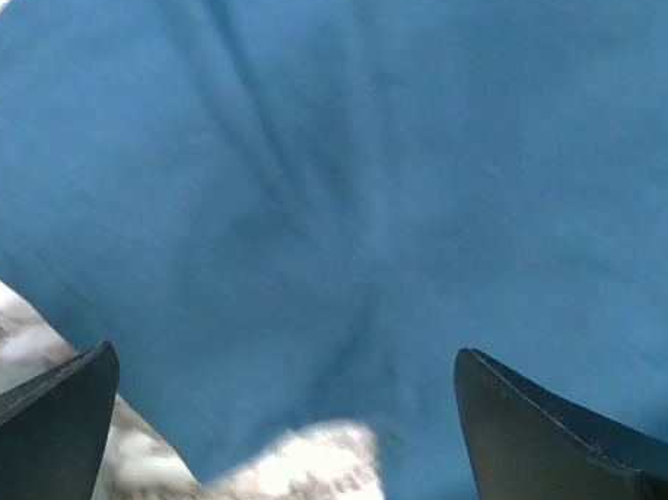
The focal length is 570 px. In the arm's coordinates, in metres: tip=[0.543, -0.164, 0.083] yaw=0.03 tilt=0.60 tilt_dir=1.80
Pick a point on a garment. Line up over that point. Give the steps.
Garment: at (298, 166)
Going straight down, the gripper lands at: (315, 295)
Gap right in the image ≈ -0.006 m
Gap up in the image ≈ 0.045 m
Image right, in the arm's axes = (cos(yaw), sin(yaw)) = (cos(0.03), sin(0.03)) = (1.000, 0.030)
Image up, in the arm's axes = (-sin(yaw), cos(yaw)) = (-0.030, 1.000)
Move = gap right × image right + gap up × image up = -0.006 × (1.000, 0.030) + 0.045 × (-0.030, 1.000) = (-0.007, 0.045) m
Target = tip + move = (0.543, -0.164) + (-0.007, 0.045) = (0.536, -0.119) m
Length of the move = √((-0.007)² + 0.045²) = 0.046 m
Lined up to begin with (within 0.02 m)? 0.046 ≥ 0.02, so no
